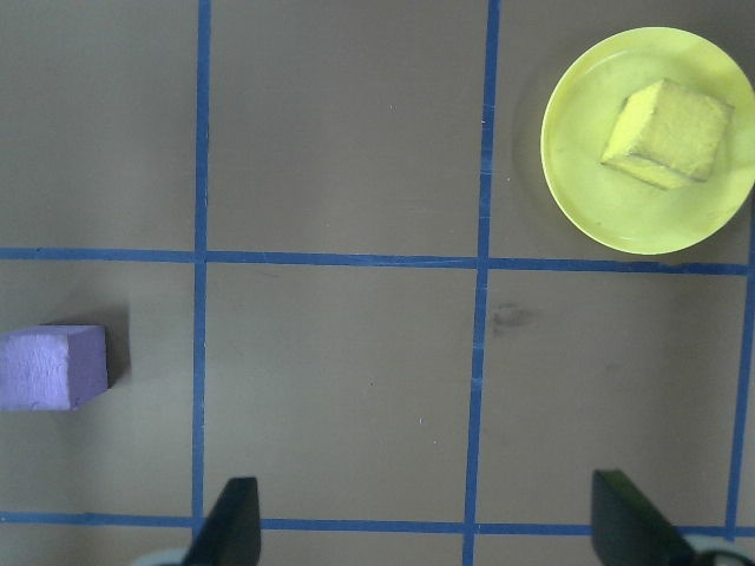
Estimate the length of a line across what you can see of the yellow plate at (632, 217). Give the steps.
True span ≈ 18.4 cm
Edge pixels: (647, 27), (647, 254)
Apparent span = 254 - 27 = 227 px
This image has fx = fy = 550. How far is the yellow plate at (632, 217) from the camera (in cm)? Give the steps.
Distance from the camera = focal length · true span / apparent span = 550 · 18.4 / 227 = 44.6 cm
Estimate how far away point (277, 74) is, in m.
0.456
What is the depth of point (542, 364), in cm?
47.9
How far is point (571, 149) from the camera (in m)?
0.461
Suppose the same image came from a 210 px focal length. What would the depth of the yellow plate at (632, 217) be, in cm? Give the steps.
Distance from the camera = focal length · true span / apparent span = 210 · 18.4 / 227 = 17.0 cm
